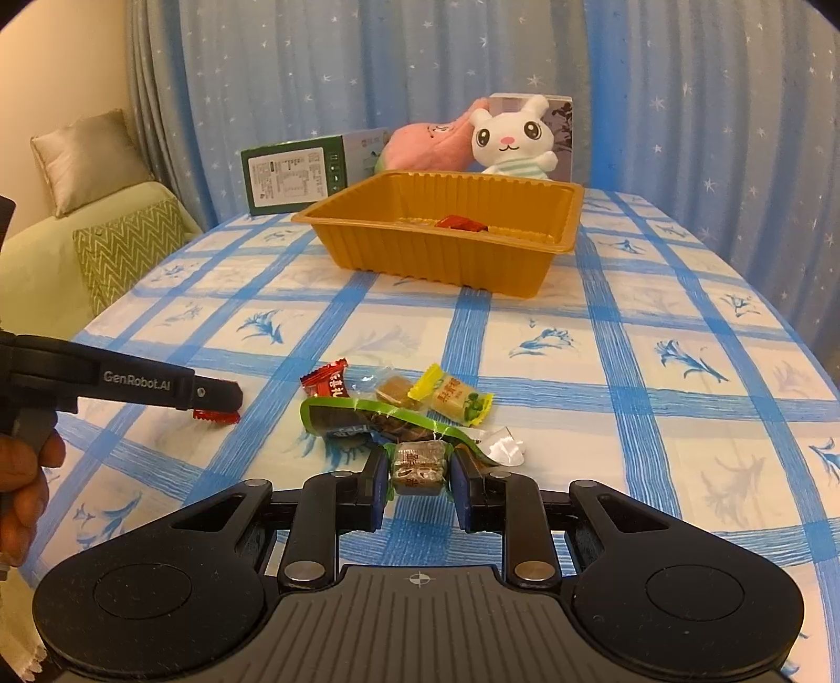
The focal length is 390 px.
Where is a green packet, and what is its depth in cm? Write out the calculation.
Location: (325, 416)
Edge pixels: (300, 410), (474, 440)
Apparent span = √((474 - 300)² + (440 - 410)²) = 177 px
Actual span ≈ 8.7 cm
Distance = focal length · actual span / apparent span = 390 · 8.7 / 177 = 19.2 cm
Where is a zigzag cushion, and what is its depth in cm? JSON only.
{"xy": [115, 252], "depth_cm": 91.3}
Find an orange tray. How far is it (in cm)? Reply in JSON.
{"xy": [377, 226], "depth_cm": 32.7}
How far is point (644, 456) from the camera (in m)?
0.19
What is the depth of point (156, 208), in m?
1.04
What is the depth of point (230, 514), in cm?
7.8
